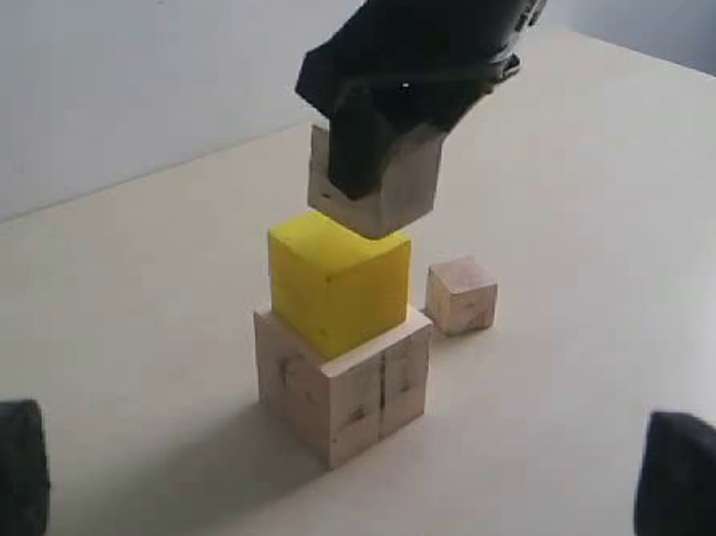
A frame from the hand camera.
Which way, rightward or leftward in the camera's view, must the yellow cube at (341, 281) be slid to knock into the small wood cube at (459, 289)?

rightward

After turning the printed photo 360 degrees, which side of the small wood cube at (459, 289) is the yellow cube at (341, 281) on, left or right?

left

